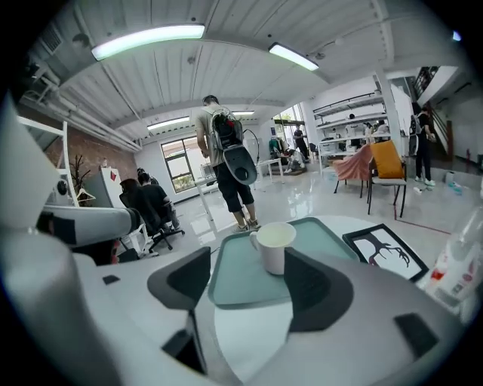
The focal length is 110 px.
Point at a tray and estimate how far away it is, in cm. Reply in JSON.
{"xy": [233, 271], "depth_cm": 24.5}
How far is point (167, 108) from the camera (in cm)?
212.8
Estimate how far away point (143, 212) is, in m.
1.23
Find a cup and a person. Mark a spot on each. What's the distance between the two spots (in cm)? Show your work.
Cup: at (272, 246), depth ≈ 18.4 cm
Person: at (228, 183), depth ≈ 131.4 cm
Offset in the image plane ≈ 31.0 cm
Depth offset = 131.4 - 18.4 = 113.0 cm
Total distance = √(offset in the image plane² + depth offset²) = √(31.0² + 113.0²) = 117.2 cm
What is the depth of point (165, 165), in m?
3.85
